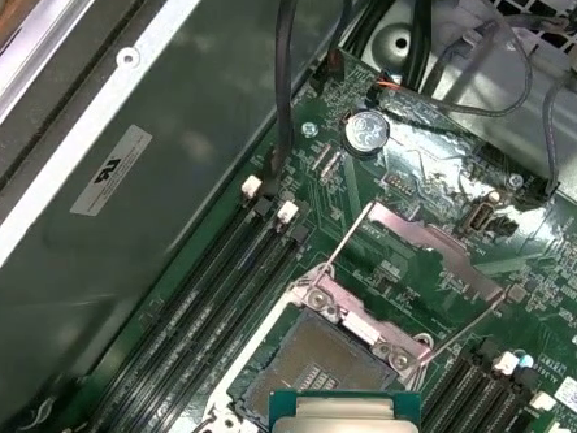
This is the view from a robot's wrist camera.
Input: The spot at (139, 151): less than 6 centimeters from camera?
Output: no
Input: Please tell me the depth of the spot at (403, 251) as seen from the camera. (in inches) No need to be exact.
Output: 10 inches
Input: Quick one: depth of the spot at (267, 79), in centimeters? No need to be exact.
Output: 22 centimeters
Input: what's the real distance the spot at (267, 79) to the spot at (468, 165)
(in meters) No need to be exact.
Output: 0.11 meters
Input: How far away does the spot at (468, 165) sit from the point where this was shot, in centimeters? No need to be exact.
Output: 25 centimeters
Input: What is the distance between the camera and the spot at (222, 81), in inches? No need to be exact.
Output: 7 inches
